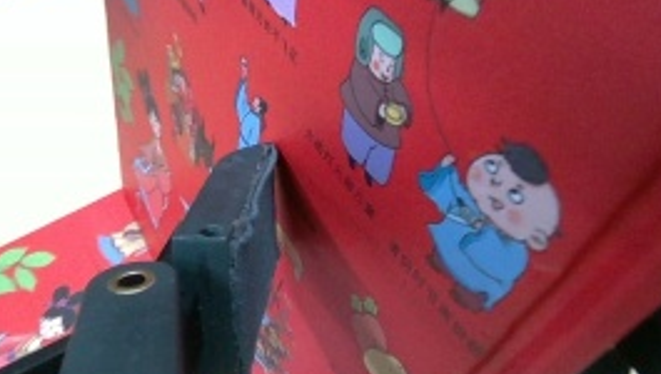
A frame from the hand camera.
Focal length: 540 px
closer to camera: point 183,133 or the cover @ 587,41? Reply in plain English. In the comparison between point 183,133 and the cover @ 587,41, the closer to the camera is the cover @ 587,41.
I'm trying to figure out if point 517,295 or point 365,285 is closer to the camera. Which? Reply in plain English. Of point 517,295 and point 365,285, the lower depth value goes to point 517,295.
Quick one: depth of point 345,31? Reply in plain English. In this image, the depth of point 345,31 is roughly 0.070 m.
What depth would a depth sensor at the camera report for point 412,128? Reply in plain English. Point 412,128 appears at a camera distance of 0.064 m.
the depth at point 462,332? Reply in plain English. The estimated depth of point 462,332 from the camera is 0.067 m.
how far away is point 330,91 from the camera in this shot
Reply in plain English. From the viewpoint of this photo, point 330,91 is 0.077 m away.
